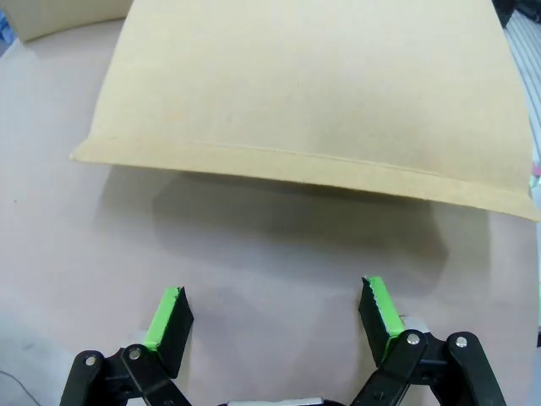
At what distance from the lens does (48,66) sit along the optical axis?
23.1 cm

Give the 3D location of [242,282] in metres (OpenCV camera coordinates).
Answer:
(-0.014, 0.038, 0.153)

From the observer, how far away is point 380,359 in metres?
0.101

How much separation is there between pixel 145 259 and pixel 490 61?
0.228 m

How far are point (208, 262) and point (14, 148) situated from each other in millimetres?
206

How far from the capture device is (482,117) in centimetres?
12.5

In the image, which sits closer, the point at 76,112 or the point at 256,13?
the point at 256,13

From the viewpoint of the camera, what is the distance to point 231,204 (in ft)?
0.557

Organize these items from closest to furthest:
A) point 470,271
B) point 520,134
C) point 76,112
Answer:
point 520,134 → point 470,271 → point 76,112

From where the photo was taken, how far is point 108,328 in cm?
14.3

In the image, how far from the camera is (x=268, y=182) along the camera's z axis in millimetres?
174

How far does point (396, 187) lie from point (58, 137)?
0.766 ft

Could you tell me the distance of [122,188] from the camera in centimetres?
17.6

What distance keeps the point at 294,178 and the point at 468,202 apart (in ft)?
0.247

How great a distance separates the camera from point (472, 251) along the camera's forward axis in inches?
6.12

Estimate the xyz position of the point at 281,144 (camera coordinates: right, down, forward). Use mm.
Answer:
(5, -28, 134)

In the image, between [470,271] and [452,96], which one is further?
[470,271]

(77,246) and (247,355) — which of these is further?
(77,246)

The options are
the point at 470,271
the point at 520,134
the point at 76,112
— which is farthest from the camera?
the point at 76,112

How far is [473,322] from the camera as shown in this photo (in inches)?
5.49

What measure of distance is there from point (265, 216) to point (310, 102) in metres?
0.066

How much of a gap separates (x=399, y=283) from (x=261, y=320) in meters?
0.075

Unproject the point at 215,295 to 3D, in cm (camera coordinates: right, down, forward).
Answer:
(-2.8, 4.5, 15.1)
